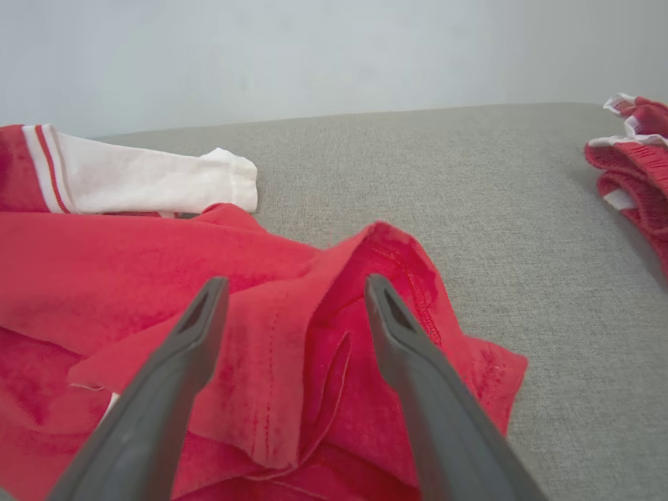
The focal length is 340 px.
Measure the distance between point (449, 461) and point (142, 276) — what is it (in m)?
0.156

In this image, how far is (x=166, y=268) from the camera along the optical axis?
6.41 inches

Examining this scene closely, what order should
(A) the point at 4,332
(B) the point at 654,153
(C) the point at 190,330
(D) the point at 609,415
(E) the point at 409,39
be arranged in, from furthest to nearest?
(E) the point at 409,39
(B) the point at 654,153
(A) the point at 4,332
(D) the point at 609,415
(C) the point at 190,330

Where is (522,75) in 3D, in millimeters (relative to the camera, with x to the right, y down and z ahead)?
(275, -255, 527)

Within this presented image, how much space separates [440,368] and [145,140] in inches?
15.43

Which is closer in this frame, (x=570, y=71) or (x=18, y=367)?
(x=18, y=367)

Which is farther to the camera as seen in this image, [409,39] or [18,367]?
[409,39]

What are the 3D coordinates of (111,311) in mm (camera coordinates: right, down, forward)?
(-107, 29, 153)

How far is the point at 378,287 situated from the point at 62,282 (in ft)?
0.528

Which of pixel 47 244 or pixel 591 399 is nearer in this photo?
pixel 591 399

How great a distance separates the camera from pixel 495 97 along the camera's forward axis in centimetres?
54.4

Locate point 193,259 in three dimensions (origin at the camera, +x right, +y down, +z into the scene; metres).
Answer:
(-0.070, 0.004, 0.165)

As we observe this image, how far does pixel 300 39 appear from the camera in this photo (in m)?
0.492

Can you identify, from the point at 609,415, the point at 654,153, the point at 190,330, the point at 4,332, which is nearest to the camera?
the point at 190,330

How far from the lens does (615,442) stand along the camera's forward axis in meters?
0.139

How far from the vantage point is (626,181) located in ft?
0.749

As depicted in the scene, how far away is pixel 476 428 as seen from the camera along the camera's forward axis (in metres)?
0.063

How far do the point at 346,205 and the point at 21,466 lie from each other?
0.228 m

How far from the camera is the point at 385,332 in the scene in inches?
3.49

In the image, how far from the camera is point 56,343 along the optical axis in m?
0.157

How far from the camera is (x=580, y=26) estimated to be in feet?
1.607

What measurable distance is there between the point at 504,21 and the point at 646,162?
0.381m

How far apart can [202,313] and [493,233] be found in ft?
0.636
